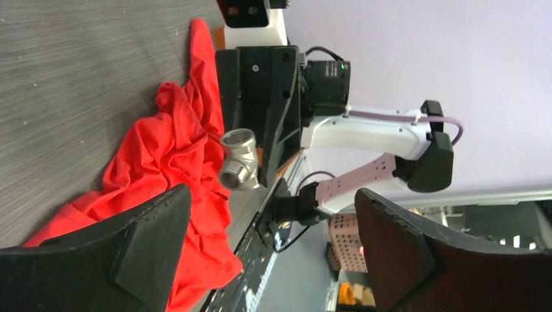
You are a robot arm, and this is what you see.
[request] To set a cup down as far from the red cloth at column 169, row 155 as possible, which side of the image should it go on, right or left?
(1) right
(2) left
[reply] 1
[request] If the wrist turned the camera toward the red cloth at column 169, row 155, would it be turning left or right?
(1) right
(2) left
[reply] 2
